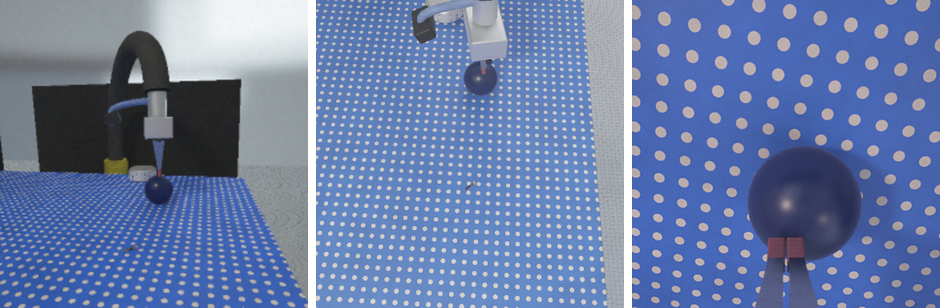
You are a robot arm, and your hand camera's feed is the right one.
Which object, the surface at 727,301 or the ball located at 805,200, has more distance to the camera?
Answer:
surface at 727,301
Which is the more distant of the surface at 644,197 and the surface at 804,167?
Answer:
surface at 644,197
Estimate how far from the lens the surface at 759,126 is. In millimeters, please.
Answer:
194
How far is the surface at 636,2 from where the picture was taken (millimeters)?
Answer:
169
